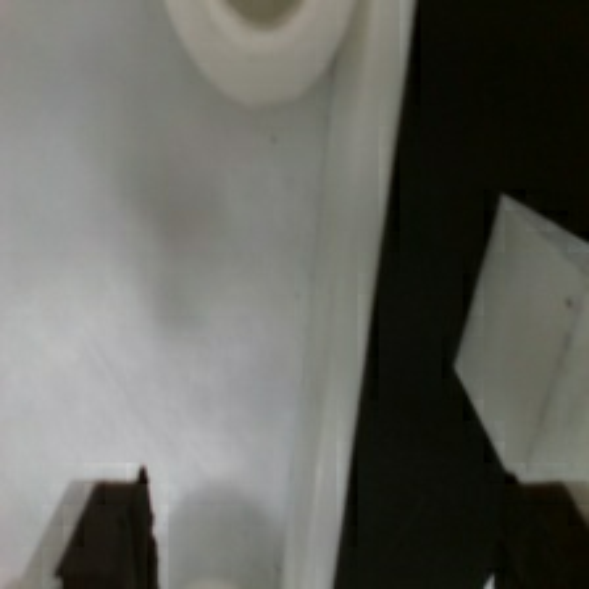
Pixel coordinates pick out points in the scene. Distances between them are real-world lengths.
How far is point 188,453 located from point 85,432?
0.026m

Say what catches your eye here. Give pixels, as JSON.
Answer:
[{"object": "round socket", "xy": [264, 32]}]

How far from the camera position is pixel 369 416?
4.73 inches

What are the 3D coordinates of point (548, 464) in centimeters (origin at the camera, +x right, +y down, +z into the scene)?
(5.7, 2.2, 9.6)

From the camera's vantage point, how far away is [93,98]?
0.092 meters

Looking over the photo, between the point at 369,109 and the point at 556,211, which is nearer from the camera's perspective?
the point at 369,109

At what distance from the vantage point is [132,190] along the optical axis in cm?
9.7

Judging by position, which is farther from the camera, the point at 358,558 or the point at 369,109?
the point at 358,558

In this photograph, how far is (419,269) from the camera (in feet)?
0.366

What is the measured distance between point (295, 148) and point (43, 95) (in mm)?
56

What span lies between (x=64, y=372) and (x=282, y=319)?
5.5cm

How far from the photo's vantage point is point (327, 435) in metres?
0.086

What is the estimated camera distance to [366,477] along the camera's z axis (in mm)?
125

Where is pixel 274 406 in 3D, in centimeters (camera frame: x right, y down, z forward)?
(-0.7, 1.8, 11.4)

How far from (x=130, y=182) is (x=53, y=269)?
0.022 metres

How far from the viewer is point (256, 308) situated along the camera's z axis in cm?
10.7

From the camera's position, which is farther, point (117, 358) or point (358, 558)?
point (358, 558)

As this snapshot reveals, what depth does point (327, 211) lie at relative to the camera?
0.097 m
